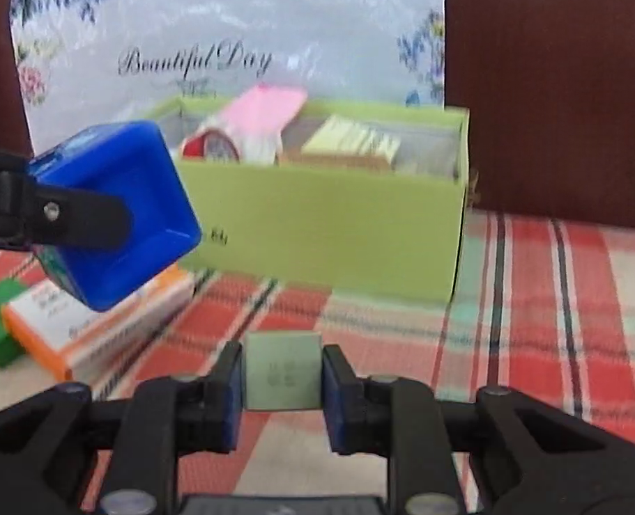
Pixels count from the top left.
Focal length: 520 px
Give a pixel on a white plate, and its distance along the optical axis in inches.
not in view
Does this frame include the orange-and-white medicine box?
yes
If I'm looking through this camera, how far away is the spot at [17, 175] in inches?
3.6 inches
